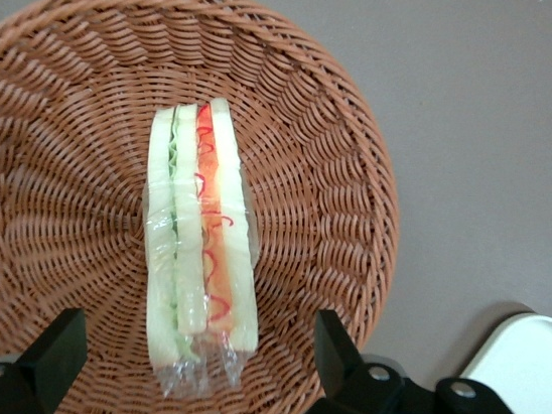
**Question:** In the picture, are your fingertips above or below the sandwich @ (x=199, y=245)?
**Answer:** below

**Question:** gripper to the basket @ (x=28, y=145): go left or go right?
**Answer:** left

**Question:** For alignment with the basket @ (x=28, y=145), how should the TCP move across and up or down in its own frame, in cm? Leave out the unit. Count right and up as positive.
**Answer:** -12.5, 6.5

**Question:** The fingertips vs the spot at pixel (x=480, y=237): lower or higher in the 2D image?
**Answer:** lower

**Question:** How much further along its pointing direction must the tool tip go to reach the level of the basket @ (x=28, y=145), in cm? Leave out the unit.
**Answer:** 11.2

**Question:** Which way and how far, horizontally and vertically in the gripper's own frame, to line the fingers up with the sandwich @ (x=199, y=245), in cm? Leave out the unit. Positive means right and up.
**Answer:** -0.3, 2.4

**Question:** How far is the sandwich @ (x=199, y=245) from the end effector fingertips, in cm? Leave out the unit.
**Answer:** 3.2

